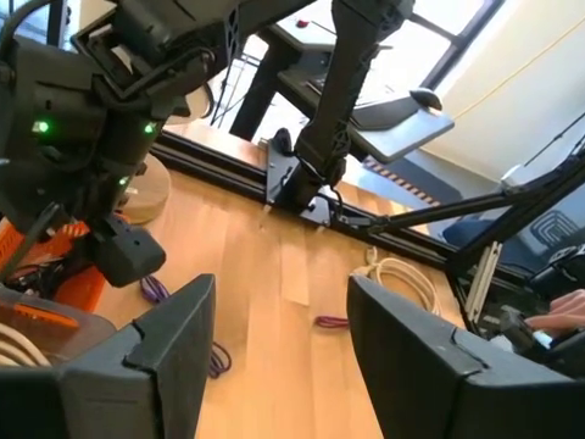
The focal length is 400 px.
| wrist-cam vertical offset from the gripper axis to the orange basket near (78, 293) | down by 0.165 m |
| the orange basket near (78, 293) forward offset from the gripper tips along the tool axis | 0.285 m |
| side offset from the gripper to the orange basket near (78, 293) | left by 0.194 m |
